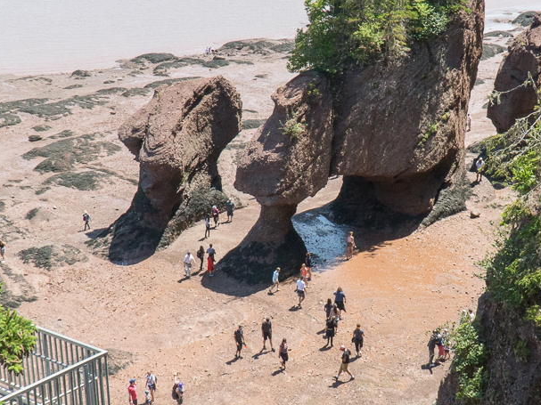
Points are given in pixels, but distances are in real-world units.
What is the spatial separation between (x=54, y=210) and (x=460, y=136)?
667 inches

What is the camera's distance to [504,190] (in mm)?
33866

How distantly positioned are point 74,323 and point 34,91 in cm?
3535

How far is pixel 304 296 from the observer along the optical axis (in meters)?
26.6

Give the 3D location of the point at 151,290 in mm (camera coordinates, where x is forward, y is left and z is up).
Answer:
(28048, 4010, -3000)

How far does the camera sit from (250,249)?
29.0 metres

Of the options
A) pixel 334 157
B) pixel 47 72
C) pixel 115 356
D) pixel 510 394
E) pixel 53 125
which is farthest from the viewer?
pixel 47 72

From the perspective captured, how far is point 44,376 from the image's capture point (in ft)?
52.0

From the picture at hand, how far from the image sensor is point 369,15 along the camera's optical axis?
1137 inches

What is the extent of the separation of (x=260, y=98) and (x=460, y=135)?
2551 centimetres

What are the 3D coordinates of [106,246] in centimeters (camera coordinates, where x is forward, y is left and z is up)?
(3102, 607, -164)

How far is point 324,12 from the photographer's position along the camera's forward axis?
29552 mm

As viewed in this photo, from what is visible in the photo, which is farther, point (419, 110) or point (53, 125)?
point (53, 125)

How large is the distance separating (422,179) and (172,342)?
12.0m

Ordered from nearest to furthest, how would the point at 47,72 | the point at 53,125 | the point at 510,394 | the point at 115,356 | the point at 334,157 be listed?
the point at 510,394 → the point at 115,356 → the point at 334,157 → the point at 53,125 → the point at 47,72

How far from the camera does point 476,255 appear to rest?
28.5 metres

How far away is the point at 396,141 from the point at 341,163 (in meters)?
2.18

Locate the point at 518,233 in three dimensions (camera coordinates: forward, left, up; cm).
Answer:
(1362, -426, -54)

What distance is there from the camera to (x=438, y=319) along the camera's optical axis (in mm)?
24826

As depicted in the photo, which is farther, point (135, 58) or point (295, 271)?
point (135, 58)

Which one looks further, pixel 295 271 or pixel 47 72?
pixel 47 72

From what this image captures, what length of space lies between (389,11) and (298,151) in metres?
6.31

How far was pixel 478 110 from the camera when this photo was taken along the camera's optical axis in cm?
4687
